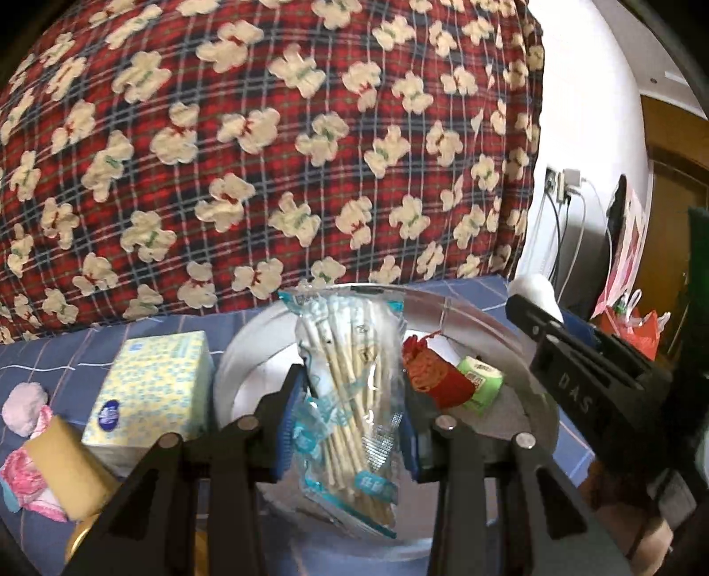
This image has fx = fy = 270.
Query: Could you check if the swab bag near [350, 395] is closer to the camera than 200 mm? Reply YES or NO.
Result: YES.
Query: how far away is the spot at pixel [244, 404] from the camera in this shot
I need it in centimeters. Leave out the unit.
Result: 21
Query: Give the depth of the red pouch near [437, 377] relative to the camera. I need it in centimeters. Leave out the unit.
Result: 19
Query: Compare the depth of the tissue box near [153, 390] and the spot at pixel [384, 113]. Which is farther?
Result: spot at pixel [384, 113]
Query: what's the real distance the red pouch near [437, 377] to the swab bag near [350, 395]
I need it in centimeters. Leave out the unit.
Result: 11
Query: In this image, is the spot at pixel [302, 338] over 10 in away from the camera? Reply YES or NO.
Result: NO.
